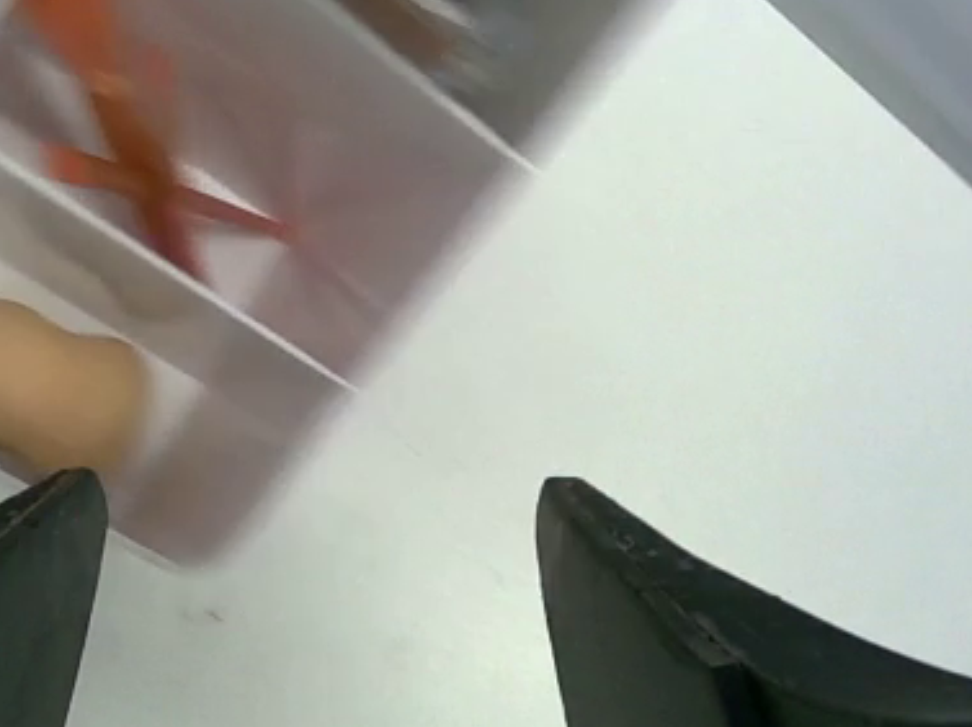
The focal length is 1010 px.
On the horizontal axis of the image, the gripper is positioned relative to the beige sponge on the right.
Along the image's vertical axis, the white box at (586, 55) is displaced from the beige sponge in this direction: up.
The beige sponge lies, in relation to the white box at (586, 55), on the left side of it in the image.
